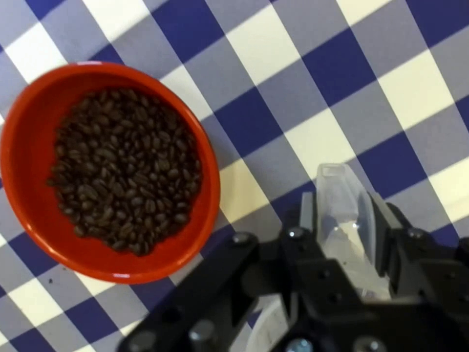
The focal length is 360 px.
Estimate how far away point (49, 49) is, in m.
0.299
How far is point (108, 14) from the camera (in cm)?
28.6
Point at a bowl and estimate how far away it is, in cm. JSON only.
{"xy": [36, 171], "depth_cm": 29.4}
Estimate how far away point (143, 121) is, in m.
0.286
